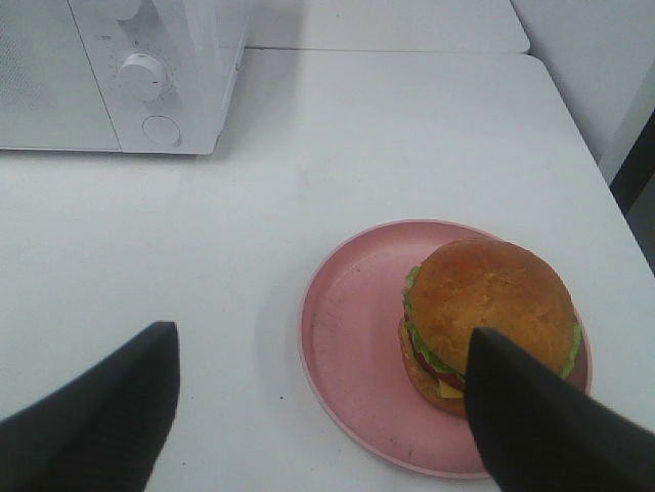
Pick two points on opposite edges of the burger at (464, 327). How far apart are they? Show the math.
Actual size ≈ 11.1 cm
Edge pixels: (402, 349), (568, 291)
Apparent size = √((568 - 402)² + (349 - 291)²) = 176 px
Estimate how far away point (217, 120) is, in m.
0.522
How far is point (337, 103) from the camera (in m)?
0.612
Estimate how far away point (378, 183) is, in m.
0.518
